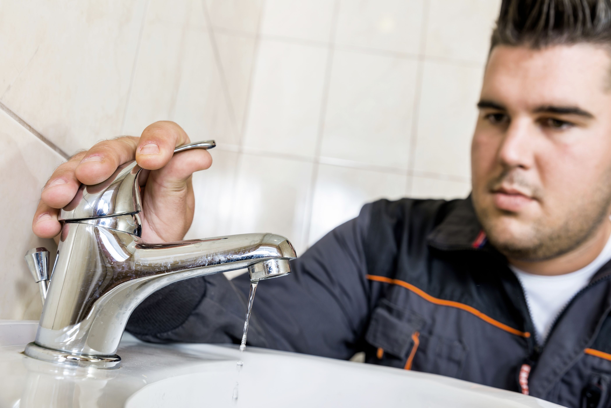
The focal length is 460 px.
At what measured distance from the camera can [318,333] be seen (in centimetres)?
76

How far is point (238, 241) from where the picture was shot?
0.30m

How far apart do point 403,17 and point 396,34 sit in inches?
2.5

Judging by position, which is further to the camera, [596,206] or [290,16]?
[290,16]

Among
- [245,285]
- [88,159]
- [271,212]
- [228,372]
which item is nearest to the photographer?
[88,159]

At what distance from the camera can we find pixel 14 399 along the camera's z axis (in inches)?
8.2

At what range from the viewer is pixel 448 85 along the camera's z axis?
1.50 meters

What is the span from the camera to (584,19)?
79 cm

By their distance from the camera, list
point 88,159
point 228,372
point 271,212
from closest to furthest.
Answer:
point 88,159 → point 228,372 → point 271,212

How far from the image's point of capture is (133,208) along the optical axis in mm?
294

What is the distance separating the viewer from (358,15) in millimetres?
1521

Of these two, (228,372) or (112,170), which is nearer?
(112,170)

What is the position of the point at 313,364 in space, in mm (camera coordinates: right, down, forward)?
(8, 158, 448)

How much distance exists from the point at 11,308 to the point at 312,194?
1154mm

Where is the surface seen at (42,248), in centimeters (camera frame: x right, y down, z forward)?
(-17, 3, 30)

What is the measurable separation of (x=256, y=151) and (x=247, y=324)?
3.70 feet

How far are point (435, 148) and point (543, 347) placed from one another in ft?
2.89

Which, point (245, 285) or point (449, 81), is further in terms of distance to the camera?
point (449, 81)

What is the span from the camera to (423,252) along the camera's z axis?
831 millimetres

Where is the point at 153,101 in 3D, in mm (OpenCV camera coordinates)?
(-178, -120, 532)

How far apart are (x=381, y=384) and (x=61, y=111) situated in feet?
1.19

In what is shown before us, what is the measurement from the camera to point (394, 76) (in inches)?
59.1

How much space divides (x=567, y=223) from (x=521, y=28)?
1.21 feet
